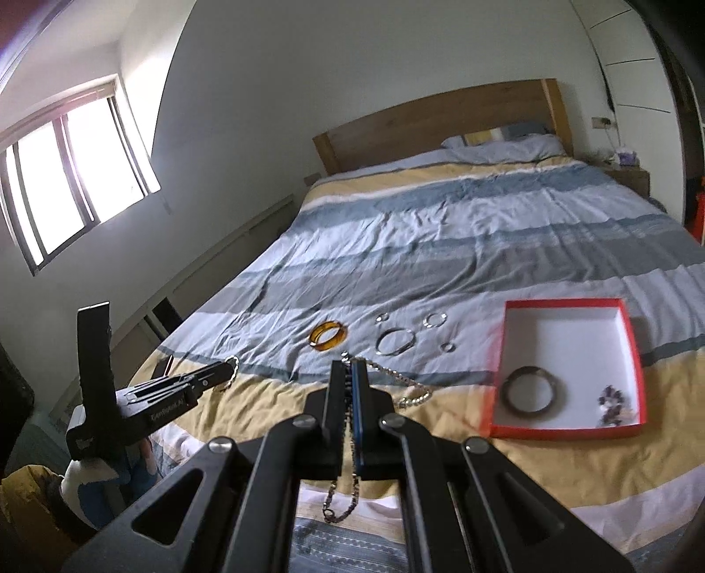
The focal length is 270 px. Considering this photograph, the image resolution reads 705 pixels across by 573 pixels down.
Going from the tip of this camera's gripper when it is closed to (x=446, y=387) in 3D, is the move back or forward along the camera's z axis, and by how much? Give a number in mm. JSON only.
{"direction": "forward", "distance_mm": 210}

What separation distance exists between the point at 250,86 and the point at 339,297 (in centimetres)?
218.9

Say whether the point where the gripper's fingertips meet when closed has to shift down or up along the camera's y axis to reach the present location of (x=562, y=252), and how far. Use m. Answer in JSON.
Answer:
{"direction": "up", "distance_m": 0.132}

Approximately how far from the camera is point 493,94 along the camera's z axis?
118.2 centimetres

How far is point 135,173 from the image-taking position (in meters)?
1.191

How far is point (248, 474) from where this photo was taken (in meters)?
0.061

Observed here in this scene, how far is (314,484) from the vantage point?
0.277 metres

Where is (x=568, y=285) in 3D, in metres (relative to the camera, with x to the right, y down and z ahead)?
(0.392, -0.021, 0.366)

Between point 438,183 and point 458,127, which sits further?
point 458,127

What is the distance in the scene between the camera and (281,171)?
85.25 inches

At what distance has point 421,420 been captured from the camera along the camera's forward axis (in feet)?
1.010

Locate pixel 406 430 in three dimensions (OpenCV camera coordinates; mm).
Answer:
(17, 40, 73)

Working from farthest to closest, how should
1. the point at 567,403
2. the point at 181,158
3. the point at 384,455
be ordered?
1. the point at 181,158
2. the point at 567,403
3. the point at 384,455

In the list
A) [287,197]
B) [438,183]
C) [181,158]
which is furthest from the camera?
[287,197]

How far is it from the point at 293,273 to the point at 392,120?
4.653ft

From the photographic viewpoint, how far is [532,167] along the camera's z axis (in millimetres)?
1007

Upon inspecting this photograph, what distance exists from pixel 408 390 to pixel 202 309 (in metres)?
0.847

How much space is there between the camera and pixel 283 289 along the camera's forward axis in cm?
80.1

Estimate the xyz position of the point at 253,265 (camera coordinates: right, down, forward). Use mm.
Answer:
(-413, -138, 1122)

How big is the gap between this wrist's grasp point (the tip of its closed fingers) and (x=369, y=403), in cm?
3.8

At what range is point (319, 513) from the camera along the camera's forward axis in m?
0.225

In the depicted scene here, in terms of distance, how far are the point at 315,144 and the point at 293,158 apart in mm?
285

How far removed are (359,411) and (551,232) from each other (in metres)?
0.688

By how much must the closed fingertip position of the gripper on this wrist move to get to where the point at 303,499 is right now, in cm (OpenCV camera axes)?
(-5.3, 19.8, 11.7)

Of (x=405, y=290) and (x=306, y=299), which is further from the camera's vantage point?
(x=306, y=299)

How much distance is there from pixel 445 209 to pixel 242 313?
763 millimetres

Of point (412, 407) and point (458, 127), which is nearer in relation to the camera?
point (412, 407)
